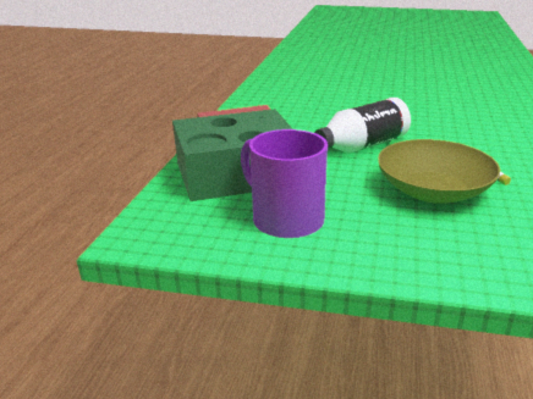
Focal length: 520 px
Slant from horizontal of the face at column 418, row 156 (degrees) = 44
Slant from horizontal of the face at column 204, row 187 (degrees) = 90
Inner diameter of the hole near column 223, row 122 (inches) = 1.4
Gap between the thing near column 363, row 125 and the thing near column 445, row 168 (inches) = 2.2
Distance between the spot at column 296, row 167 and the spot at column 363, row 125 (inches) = 9.2
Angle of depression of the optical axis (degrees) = 29
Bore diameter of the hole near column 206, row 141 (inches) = 1.9
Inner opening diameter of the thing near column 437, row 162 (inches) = 5.5
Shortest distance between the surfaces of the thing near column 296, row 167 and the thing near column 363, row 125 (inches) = 4.5
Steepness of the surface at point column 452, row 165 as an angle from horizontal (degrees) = 39
